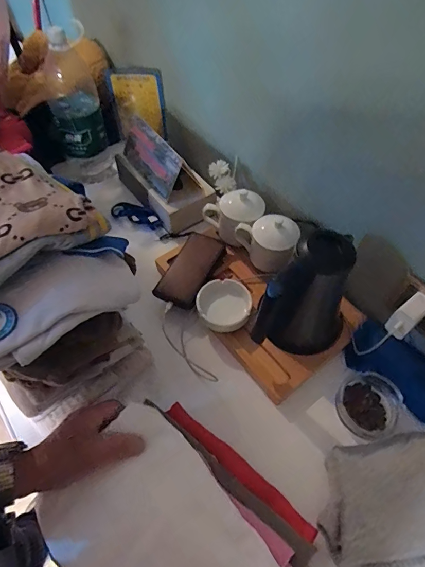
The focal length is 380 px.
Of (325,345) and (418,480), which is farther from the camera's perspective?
(325,345)

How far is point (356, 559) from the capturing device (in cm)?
49.4

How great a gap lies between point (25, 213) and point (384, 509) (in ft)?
1.960

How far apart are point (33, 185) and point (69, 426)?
0.315 metres

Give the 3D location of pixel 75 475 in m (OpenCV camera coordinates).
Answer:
(-0.166, 0.233, 0.462)

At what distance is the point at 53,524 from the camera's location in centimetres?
43.9

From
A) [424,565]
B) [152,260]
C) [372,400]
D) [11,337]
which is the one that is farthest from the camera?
[152,260]

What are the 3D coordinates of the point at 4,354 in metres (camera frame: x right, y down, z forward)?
(-0.224, 0.076, 0.411)

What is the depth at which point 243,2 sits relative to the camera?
0.741 m

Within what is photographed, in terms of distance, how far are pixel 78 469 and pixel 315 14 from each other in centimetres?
82.3

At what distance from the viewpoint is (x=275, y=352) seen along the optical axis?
65.8 cm

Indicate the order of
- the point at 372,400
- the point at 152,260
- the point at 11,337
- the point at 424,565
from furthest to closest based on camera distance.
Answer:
the point at 152,260 → the point at 372,400 → the point at 424,565 → the point at 11,337

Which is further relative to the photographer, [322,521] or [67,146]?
[67,146]

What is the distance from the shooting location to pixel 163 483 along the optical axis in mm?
479

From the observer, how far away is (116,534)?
1.437 feet

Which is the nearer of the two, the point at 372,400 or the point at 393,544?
the point at 393,544

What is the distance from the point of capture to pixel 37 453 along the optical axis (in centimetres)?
44.9

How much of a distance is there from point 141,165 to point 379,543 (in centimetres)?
78.4

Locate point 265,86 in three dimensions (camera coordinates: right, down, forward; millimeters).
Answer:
(128, -473, 914)

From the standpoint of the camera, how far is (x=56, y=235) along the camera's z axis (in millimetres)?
465

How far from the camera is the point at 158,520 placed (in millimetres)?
452

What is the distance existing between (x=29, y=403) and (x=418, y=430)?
0.588 metres

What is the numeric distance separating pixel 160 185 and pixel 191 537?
648mm
